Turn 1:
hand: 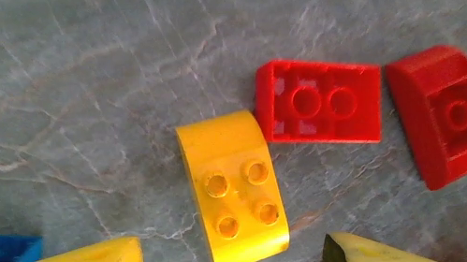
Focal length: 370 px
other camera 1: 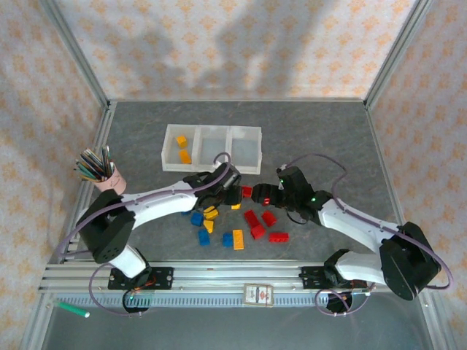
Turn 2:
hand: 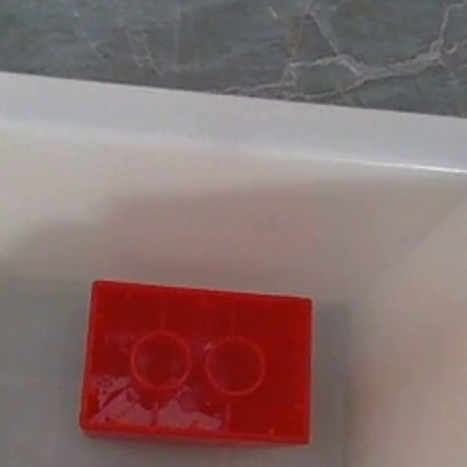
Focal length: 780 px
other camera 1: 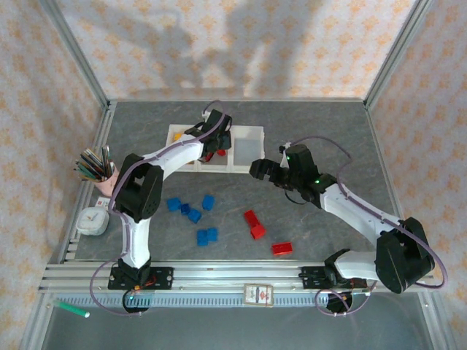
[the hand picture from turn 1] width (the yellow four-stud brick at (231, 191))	3.2 centimeters
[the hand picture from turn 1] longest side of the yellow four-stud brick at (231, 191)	5.9 centimeters
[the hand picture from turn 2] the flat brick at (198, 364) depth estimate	16.3 centimeters
